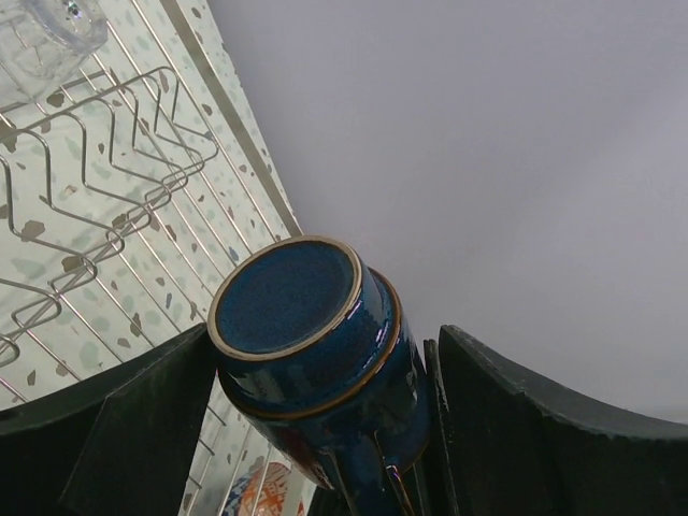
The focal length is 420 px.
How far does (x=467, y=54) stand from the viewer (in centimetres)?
61.1

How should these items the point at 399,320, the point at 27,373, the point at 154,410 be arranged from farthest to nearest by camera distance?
the point at 27,373 → the point at 399,320 → the point at 154,410

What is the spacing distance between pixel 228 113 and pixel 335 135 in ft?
0.608

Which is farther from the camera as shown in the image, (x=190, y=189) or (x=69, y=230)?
(x=190, y=189)

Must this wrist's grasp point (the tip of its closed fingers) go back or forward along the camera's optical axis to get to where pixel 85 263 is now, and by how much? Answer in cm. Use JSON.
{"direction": "forward", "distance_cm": 17.9}

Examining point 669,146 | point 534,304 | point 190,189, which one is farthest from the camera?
point 534,304

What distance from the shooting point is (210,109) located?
0.546 m

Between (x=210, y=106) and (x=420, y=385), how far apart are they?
1.684ft

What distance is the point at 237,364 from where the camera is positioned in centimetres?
11.5

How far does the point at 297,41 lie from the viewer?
0.651 metres

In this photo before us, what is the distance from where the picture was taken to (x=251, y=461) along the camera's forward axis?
1.497 feet

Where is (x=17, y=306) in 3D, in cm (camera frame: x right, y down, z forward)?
(-22.2, 3.0, 27.6)

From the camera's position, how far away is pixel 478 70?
2.023 feet

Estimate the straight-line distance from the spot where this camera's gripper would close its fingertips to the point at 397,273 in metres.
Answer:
0.640

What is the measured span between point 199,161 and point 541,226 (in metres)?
0.537

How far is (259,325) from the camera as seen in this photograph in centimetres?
12.1

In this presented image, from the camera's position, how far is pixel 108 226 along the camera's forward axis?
13.91 inches

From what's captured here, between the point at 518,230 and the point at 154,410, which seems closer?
the point at 154,410

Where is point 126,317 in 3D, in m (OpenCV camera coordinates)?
(-0.190, 0.048, 0.353)

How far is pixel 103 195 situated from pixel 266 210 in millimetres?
278

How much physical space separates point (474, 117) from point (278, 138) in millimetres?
323

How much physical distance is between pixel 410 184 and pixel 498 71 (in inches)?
8.38

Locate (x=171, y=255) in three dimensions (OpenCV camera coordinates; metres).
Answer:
(-0.180, -0.006, 0.419)

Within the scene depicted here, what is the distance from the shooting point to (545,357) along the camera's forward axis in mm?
795

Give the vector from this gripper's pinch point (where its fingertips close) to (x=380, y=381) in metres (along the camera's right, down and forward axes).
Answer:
(0.017, 0.010, -0.027)

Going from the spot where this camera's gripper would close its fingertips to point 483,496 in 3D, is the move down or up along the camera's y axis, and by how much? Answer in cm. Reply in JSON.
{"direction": "down", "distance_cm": 3.0}

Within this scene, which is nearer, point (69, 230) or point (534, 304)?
point (69, 230)
